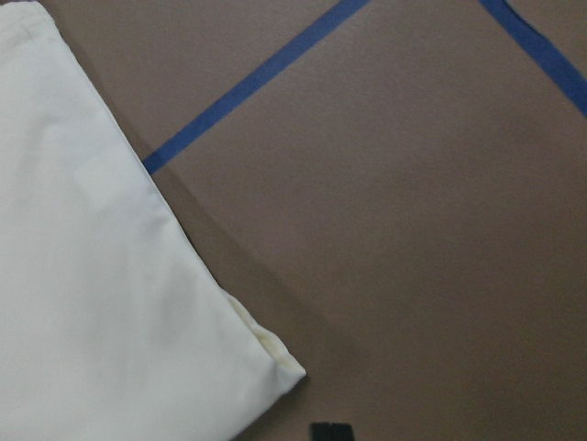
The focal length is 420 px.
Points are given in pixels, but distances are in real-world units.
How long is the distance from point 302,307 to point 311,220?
1.58 inches

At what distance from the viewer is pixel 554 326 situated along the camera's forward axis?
0.167m

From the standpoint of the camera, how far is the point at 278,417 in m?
0.193

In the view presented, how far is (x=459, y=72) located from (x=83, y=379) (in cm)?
23.2

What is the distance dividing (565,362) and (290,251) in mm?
121

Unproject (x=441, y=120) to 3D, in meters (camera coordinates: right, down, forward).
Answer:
(0.065, -0.044, 0.188)

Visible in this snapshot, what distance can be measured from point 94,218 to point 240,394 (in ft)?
0.385

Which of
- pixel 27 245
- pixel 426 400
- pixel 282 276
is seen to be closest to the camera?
pixel 426 400

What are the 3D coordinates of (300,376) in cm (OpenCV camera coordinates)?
(0.3, 7.0, 19.0)

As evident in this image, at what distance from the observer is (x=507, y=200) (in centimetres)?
17.7

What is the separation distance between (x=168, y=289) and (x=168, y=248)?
0.80 inches

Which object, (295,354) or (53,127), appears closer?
(295,354)

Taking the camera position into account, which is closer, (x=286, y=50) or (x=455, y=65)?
(x=455, y=65)

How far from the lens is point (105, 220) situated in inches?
8.65

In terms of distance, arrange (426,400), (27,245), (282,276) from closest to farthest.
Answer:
(426,400) → (282,276) → (27,245)

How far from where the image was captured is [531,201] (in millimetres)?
175

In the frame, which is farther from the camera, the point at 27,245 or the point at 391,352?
the point at 27,245

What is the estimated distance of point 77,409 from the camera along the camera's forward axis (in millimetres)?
209

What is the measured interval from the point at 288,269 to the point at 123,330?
0.293 ft

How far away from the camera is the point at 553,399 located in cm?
16.5

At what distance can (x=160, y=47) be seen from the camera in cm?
23.5

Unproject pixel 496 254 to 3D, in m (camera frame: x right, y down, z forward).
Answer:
(0.084, 0.015, 0.176)

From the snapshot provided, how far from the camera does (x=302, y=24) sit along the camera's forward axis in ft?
0.697
